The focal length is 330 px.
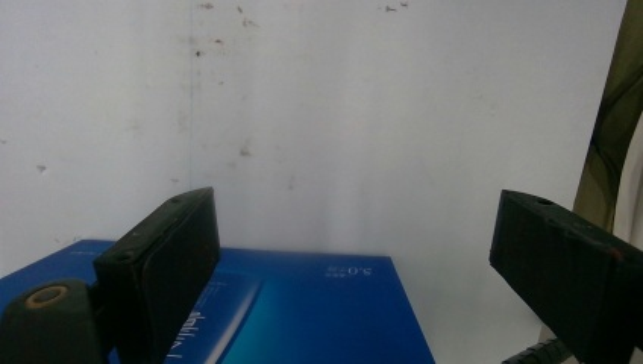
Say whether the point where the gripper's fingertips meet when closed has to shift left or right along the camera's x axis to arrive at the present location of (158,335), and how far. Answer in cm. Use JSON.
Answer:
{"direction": "left", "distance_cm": 4.2}

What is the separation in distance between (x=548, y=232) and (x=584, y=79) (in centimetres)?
23.0

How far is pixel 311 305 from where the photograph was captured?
18.9 centimetres

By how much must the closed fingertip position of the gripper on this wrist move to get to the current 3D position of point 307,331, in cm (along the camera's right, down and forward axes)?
(-1.7, 6.8, 5.3)

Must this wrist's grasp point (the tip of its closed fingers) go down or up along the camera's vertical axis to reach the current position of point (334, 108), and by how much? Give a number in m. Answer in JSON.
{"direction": "up", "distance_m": 0.061}

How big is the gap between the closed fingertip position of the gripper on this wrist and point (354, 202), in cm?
14.1

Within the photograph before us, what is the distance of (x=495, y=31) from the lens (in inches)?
9.01

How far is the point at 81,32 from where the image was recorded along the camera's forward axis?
228 mm

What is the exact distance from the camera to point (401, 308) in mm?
191

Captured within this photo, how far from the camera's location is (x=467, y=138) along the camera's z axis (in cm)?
24.4

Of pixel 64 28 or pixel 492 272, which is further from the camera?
pixel 492 272

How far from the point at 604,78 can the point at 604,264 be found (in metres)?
0.248

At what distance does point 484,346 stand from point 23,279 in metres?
0.340

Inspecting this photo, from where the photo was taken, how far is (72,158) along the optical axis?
0.808 feet

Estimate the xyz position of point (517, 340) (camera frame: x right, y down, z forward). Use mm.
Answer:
(169, 136, 281)

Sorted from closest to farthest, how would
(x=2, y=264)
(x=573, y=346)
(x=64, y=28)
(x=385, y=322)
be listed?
(x=573, y=346) < (x=385, y=322) < (x=64, y=28) < (x=2, y=264)

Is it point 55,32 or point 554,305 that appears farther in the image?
point 55,32

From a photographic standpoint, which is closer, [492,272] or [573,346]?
[573,346]

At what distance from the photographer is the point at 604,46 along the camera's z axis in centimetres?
23.2

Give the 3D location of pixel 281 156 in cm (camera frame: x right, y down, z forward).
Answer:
(-3.0, -1.9, 24.6)

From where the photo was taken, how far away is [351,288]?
20.9cm

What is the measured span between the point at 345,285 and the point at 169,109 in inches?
6.92

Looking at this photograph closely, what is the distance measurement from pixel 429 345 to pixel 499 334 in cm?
6.0

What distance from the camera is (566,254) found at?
0.070 metres

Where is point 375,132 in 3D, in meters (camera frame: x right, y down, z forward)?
(0.039, -0.037, 0.242)

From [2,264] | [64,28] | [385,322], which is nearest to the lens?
[385,322]

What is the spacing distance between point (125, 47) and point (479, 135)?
10.37 inches
